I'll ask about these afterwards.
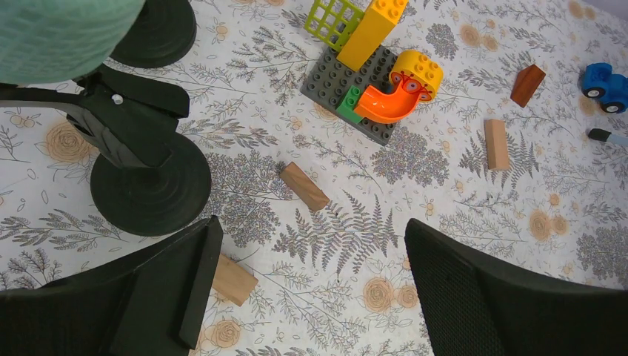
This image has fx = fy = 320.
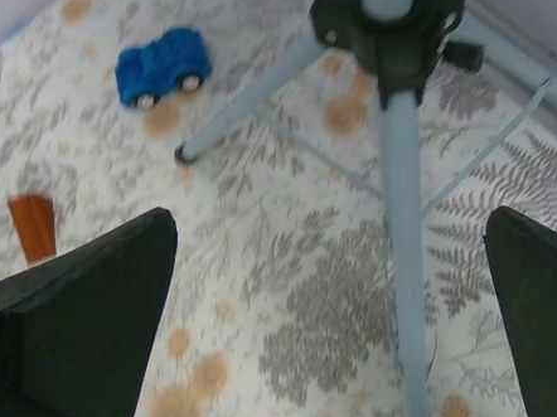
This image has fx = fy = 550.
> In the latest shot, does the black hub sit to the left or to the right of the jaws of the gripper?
right
